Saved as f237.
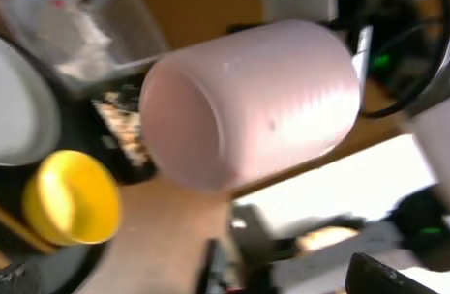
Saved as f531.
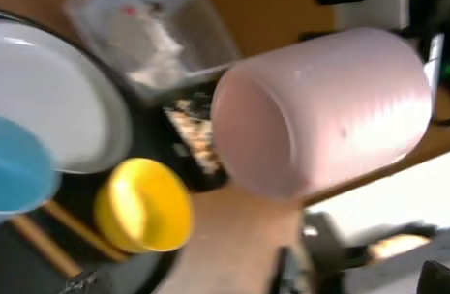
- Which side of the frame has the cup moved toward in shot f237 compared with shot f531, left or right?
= left
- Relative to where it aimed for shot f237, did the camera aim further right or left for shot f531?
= left
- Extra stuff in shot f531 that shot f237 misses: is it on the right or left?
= left
